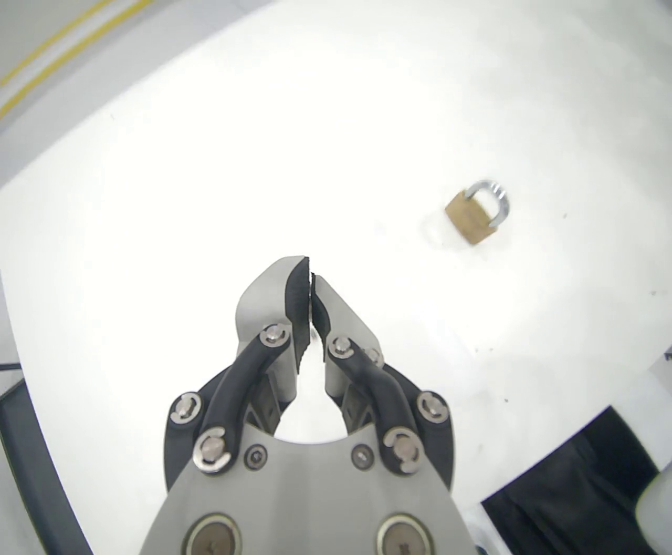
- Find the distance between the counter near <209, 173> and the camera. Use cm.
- 27.0 centimetres
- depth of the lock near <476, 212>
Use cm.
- 20.5 centimetres
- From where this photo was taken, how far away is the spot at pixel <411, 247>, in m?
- 0.237 metres
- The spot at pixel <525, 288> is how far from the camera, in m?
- 0.222 metres
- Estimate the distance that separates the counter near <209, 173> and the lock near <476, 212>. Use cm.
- 26.6 centimetres
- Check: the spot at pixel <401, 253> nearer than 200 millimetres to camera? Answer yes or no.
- no
